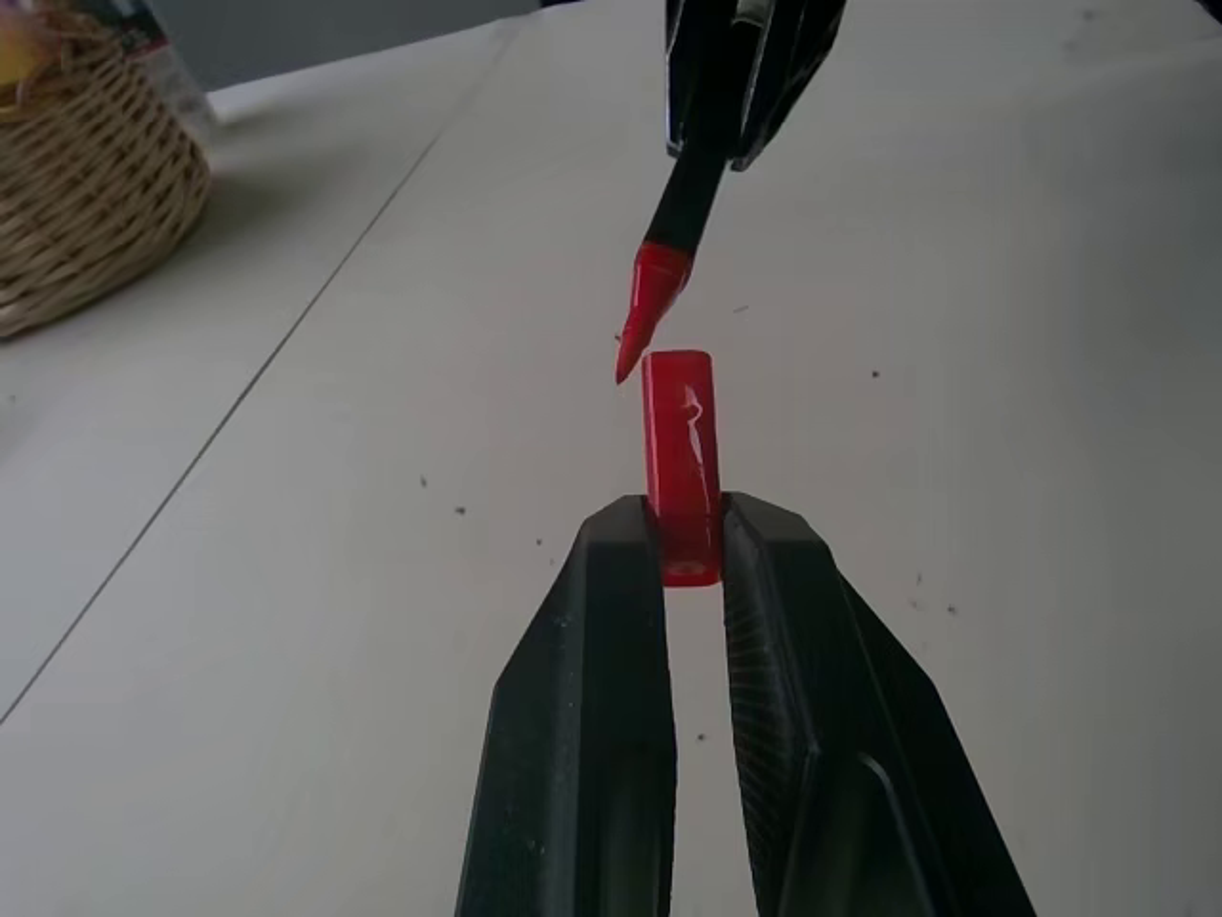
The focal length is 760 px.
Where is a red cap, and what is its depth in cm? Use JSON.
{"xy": [676, 377], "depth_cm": 10.7}
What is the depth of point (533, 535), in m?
0.204
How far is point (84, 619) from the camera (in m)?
0.231
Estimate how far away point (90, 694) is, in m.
0.208
